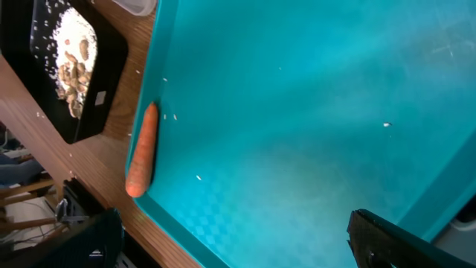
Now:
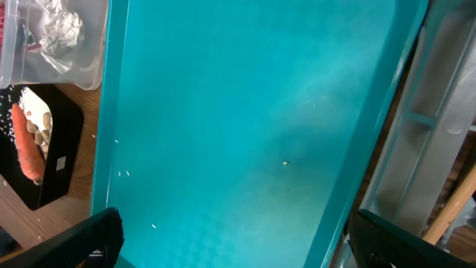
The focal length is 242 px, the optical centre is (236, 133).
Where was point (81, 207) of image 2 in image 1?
[117, 148]
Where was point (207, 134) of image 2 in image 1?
[284, 80]
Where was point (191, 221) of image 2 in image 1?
[244, 178]
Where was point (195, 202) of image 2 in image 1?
[253, 158]
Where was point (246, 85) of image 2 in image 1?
[352, 21]
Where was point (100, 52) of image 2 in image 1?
out of view
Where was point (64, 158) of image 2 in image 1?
[104, 92]
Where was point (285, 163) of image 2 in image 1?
[386, 125]
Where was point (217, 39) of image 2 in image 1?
out of view
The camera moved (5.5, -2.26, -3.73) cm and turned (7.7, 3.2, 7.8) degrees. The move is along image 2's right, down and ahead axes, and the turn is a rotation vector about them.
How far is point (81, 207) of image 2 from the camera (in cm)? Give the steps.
Same point in image 1: (117, 148)
Lens distortion: small
Corrected for the turn = (117, 148) rotated by (-7.7, -3.2, -7.8) degrees = (102, 200)
Shift in x = 102 - 81 = 21 px
Pixels from centre = 102 - 236 = -134 px
Depth = (focal length * move right - pixels from centre * move ahead) / shift = (242 * 5.5 - (-134) * (-3.73)) / 21 = (1331 - 499.82) / 21 = 831.18 / 21 = 39.6 cm
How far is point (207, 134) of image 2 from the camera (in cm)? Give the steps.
Same point in image 1: (284, 80)
Lens distortion: small
Corrected for the turn = (284, 80) rotated by (-7.7, -3.2, -7.8) degrees = (264, 109)
Shift in x = 264 - 207 = 57 px
Pixels from centre = 264 - 236 = 28 px
Depth = (focal length * move right - pixels from centre * move ahead) / shift = (242 * 5.5 - 28 * (-3.73)) / 57 = (1331 - (-104.44)) / 57 = 1435.44 / 57 = 25.2 cm
